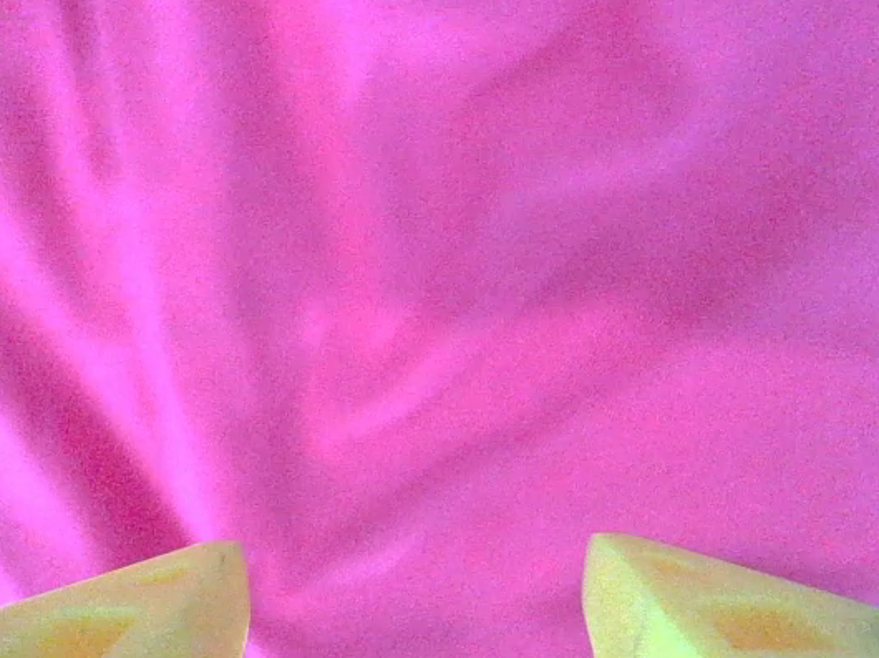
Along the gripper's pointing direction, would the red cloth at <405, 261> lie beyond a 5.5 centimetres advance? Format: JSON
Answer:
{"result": true}
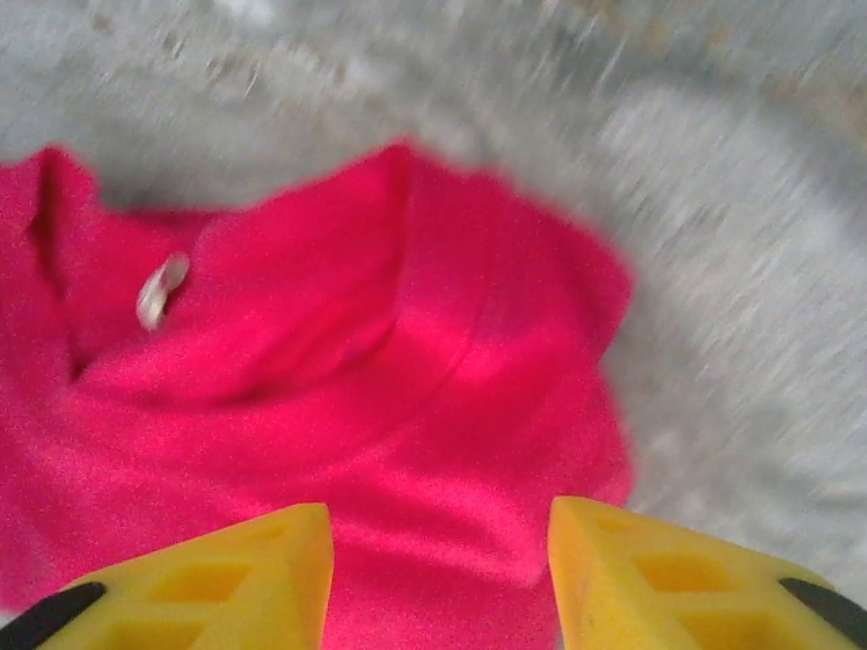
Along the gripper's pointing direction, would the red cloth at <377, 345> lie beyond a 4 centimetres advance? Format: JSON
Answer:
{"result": true}
